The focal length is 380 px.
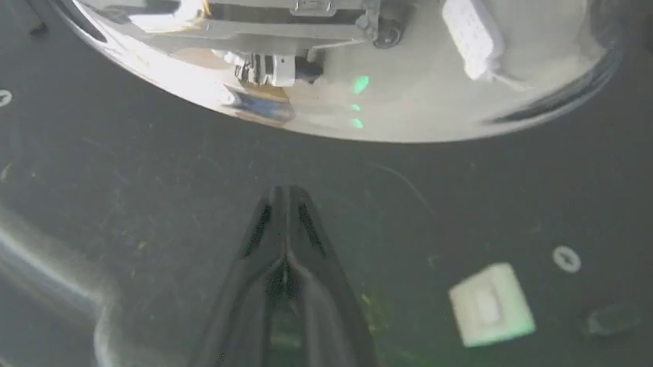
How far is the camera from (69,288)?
0.101 meters

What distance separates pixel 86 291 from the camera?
10.1cm

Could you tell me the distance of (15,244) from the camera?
10.2cm

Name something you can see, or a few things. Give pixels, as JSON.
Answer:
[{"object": "glass bowl", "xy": [323, 16]}]

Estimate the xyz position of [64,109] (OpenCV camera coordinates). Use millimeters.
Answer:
(-96, -27, 127)

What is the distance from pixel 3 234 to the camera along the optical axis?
10.2 centimetres

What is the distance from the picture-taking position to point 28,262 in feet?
0.333

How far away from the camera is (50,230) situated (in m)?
0.105

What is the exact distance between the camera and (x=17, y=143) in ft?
0.383

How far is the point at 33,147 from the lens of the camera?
11.7cm
